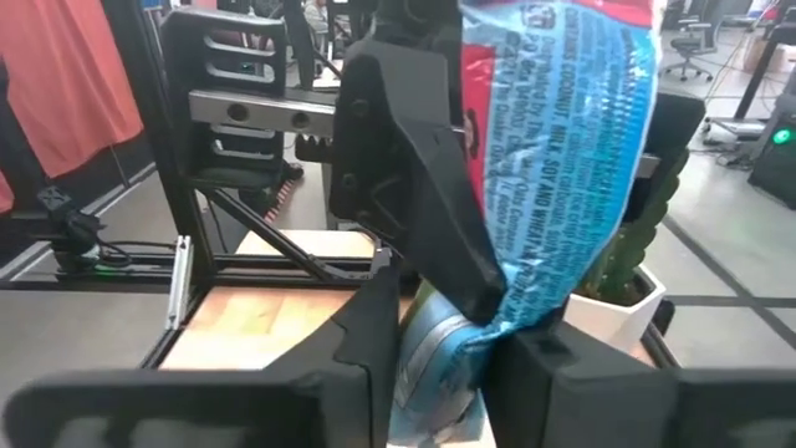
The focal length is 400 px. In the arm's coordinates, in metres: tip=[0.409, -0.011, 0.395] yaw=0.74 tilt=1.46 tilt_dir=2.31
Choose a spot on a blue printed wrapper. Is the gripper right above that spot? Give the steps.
Blue printed wrapper: pixel (560, 56)
Going straight down, the gripper lands at: (434, 289)
Offset right in the picture ≈ 0.019 m
Offset up in the picture ≈ -0.013 m (measured in the arm's xy plane; from this camera angle, the point appears above the landing spot)
Picture right, in the arm's axes = (cos(yaw), sin(yaw)) = (cos(0.74), sin(0.74)) = (0.738, 0.674)
Picture up, in the arm's axes = (-sin(yaw), cos(yaw)) = (-0.674, 0.738)
Move = offset right × picture right + offset up × picture up = 0.019 × (0.738, 0.674) + (-0.013) × (-0.674, 0.738) = (0.023, 0.003) m
New position = tip + move = (0.409, -0.011) + (0.023, 0.003) = (0.432, -0.008) m
Distance to move = √(0.023² + 0.003²) = 0.023 m
Lined up (within 0.02 m)? 0.023 ≥ 0.02, so no
